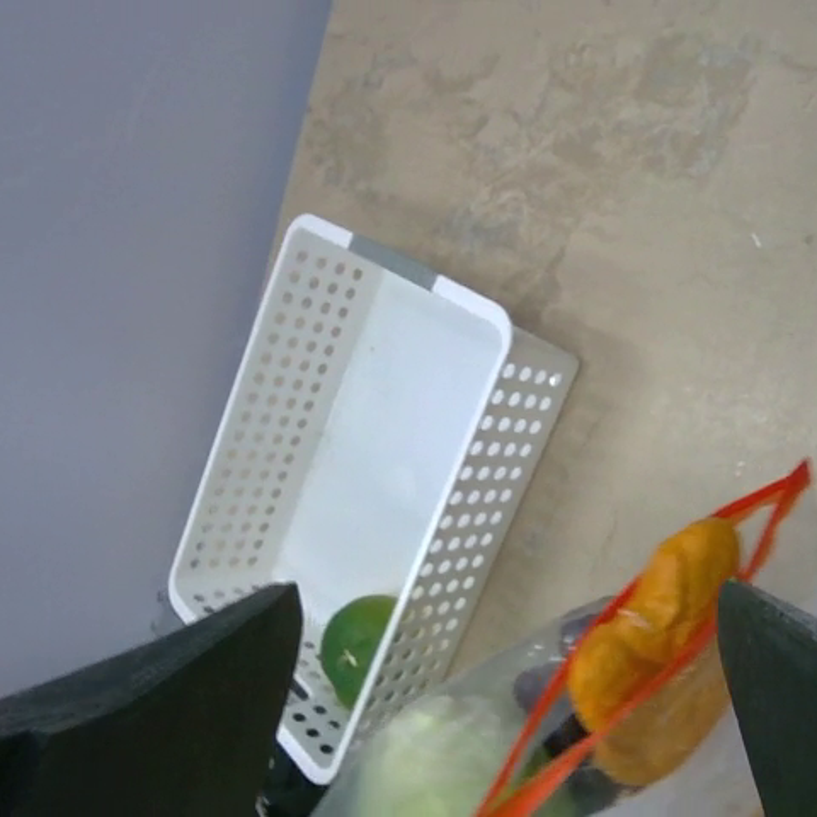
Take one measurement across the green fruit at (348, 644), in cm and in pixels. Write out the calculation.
Physical size ≈ 6.0 cm
Edges: (332, 686), (368, 596)
Apparent size = √((368 − 332)² + (686 − 596)²) = 97 px
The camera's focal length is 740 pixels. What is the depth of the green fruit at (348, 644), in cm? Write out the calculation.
Distance from the camera = focal length × physical size / apparent size = 740 × 6.0 / 97 = 45.8 cm
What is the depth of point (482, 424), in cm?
38.8
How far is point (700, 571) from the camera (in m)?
0.206
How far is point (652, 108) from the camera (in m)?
0.430
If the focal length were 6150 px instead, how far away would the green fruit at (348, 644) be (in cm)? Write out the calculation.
Distance from the camera = focal length × physical size / apparent size = 6150 × 6.0 / 97 = 380.4 cm
